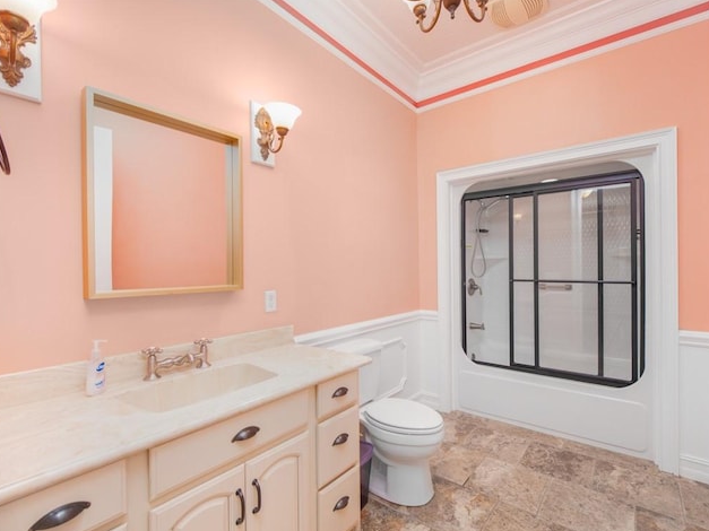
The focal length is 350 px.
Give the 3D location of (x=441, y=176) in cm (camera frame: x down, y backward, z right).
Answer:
(-74, -293, 73)

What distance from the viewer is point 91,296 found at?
1.20 metres

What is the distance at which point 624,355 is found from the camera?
2506 millimetres

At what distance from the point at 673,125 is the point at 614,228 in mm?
774

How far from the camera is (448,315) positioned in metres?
2.93

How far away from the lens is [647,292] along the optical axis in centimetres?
229

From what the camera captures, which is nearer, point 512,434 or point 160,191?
point 160,191

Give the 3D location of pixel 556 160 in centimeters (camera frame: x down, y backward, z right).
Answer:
(-72, -242, 139)

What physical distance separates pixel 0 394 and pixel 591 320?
347cm

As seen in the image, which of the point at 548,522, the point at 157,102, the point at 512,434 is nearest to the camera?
the point at 157,102

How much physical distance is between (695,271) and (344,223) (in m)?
2.07

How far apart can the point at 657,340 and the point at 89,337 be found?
2959mm

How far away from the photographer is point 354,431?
1540 millimetres

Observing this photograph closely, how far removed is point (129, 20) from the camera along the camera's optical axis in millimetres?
1339

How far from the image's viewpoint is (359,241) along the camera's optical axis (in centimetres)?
242

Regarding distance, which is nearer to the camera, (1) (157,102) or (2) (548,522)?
(1) (157,102)

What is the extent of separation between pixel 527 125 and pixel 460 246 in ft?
3.39

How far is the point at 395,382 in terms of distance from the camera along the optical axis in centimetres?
275

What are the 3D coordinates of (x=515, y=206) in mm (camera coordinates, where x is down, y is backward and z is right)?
(-509, -3013, 1378)

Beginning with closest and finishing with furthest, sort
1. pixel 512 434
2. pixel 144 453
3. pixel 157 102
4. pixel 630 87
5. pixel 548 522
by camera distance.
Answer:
pixel 144 453, pixel 157 102, pixel 548 522, pixel 630 87, pixel 512 434

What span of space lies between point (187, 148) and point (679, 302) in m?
2.78

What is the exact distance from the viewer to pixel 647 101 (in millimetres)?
2128

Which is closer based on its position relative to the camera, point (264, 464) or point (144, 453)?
point (144, 453)
